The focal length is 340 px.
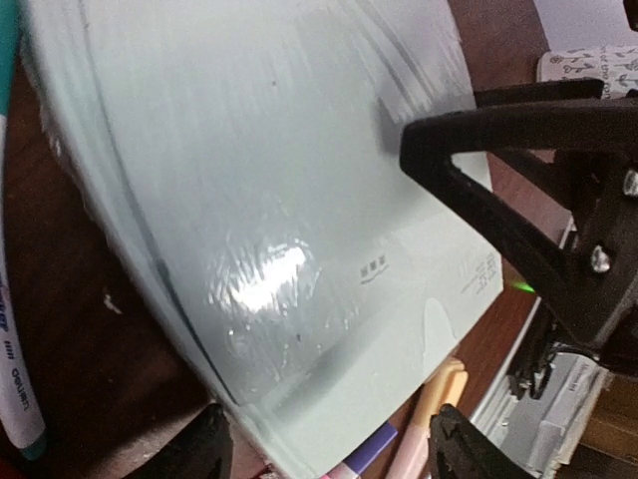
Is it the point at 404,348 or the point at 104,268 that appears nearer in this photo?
the point at 104,268

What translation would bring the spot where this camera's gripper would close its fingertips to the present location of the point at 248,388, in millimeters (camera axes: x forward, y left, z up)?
(-9, 23, 15)

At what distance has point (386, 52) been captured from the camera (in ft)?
0.312

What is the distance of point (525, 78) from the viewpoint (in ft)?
0.683

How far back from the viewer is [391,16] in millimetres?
94

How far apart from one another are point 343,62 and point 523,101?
97mm

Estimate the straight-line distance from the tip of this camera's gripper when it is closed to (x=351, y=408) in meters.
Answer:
0.017

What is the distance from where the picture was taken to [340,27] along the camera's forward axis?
3.27 inches

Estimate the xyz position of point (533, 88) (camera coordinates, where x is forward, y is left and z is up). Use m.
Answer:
(0.122, -0.095, 0.074)

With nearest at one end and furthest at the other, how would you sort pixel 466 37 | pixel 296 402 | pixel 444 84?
pixel 296 402 < pixel 444 84 < pixel 466 37

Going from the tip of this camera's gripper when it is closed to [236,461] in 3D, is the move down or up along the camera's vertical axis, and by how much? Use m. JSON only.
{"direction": "down", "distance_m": 0.029}

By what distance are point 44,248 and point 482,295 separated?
180 mm

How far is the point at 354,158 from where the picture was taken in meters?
0.094

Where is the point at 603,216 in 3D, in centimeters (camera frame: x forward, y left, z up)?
(6.4, -6.8, 0.8)

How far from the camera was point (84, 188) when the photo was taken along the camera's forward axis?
70mm

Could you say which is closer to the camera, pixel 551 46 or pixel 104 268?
pixel 104 268

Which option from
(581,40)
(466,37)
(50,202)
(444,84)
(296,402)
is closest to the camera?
(50,202)

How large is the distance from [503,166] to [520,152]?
0.187ft

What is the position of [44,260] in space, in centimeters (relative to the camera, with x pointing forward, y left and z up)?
(6.6, 7.4, -0.3)

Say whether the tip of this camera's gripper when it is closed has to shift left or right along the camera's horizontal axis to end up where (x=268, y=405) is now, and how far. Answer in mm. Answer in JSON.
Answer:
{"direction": "left", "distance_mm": 18}

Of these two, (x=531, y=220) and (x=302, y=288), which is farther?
(x=531, y=220)

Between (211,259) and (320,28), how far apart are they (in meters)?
0.069

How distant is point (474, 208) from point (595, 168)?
0.303 feet

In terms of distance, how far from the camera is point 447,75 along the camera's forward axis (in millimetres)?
116

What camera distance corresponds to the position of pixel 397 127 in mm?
102

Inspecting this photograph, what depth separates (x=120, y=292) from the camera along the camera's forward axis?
0.080 meters

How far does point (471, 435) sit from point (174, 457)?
72 mm
